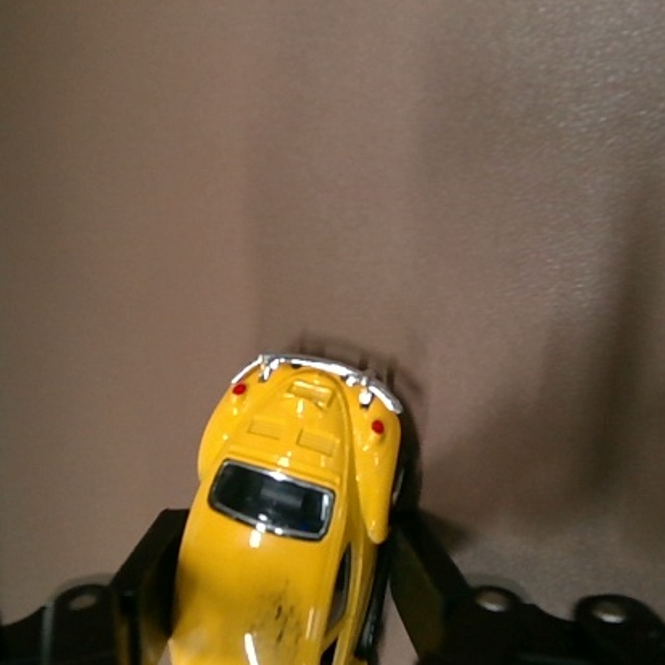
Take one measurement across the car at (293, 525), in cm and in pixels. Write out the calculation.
Real size: about 4.2 cm
Opposite edges: (190, 509), (385, 540)
Apparent size = sqrt((385 - 190)^2 + (540 - 509)^2) = 197 px
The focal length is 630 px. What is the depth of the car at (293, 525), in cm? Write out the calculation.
Depth = focal length * real size / apparent size = 630 * 4.2 / 197 = 13.4 cm
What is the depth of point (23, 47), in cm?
18.5
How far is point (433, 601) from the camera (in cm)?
11.4
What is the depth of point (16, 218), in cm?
20.0
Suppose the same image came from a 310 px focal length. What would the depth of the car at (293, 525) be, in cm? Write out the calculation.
Depth = focal length * real size / apparent size = 310 * 4.2 / 197 = 6.6 cm
